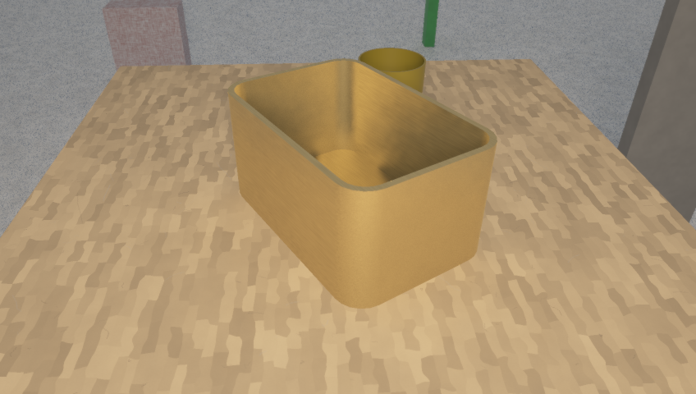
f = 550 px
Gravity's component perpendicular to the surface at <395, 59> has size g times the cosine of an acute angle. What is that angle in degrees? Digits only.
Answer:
89
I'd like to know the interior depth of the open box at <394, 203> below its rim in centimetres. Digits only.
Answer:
11
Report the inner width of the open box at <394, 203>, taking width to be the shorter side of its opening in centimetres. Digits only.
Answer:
14
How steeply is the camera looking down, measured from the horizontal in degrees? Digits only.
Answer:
34
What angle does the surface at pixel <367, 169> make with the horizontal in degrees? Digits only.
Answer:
0
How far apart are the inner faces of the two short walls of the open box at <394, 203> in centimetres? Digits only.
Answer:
22
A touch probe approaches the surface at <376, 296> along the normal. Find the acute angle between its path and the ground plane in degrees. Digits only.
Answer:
0
